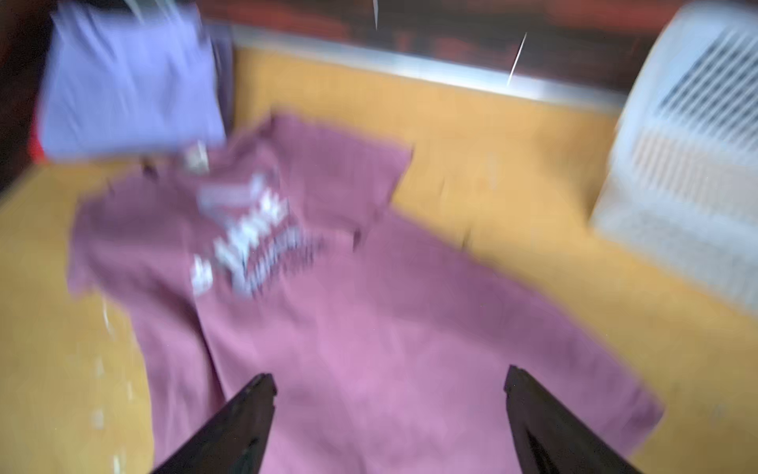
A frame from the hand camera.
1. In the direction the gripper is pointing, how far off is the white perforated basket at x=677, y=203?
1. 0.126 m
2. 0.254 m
1
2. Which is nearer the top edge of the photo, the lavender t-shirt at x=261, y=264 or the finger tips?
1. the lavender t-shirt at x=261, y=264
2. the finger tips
1
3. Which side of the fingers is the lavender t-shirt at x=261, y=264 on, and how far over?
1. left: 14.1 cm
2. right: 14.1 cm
1
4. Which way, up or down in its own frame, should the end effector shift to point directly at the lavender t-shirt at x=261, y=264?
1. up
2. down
2
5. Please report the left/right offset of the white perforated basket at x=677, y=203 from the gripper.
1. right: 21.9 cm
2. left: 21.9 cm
1
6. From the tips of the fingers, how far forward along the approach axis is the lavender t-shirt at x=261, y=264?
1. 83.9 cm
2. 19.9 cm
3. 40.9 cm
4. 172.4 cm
2
